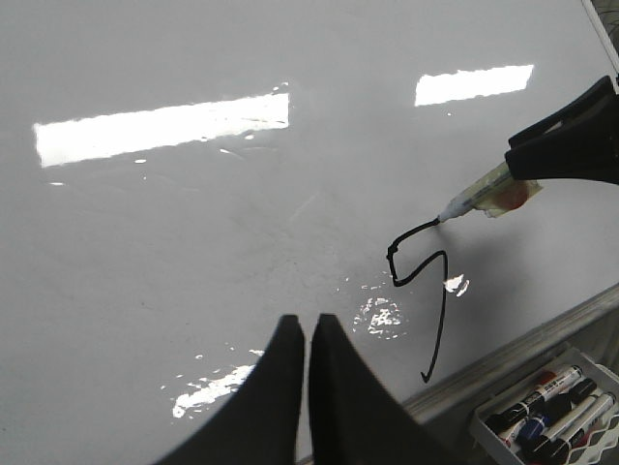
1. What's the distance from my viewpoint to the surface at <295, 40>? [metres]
0.371 m
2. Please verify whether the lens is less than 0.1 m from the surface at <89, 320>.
nope
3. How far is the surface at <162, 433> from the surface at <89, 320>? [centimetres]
7.2 cm
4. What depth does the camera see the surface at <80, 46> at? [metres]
0.292 m
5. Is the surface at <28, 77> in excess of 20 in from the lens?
nope
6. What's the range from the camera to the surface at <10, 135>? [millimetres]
262 mm
